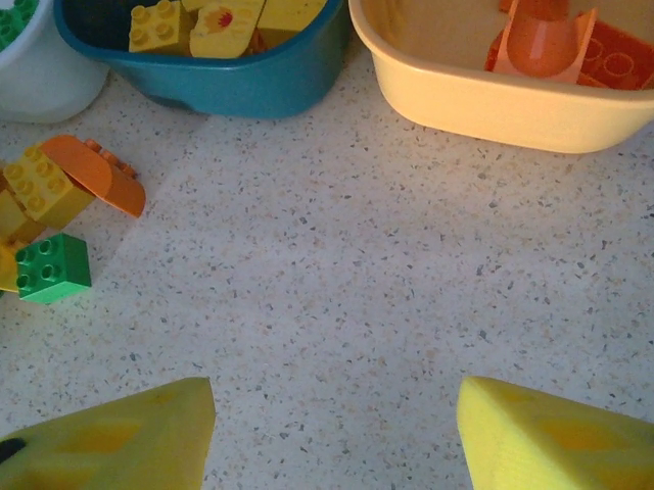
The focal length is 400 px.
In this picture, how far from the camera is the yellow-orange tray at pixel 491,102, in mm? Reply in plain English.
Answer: The camera is 174 mm from the yellow-orange tray at pixel 491,102.
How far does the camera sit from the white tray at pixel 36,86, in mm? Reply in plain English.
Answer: It's roughly 238 mm from the lens.
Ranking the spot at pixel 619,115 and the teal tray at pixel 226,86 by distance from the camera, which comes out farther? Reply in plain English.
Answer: That would be the teal tray at pixel 226,86.
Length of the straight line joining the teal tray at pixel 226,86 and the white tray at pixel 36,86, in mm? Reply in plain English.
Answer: Around 131 mm.
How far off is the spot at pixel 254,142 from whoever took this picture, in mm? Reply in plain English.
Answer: Close to 248 mm.
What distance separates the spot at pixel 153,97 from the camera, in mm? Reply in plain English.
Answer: Roughly 242 mm.
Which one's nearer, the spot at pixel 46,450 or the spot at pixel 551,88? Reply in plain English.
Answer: Closer: the spot at pixel 46,450
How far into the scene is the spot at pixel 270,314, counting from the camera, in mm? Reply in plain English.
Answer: Somewhere near 217 mm.
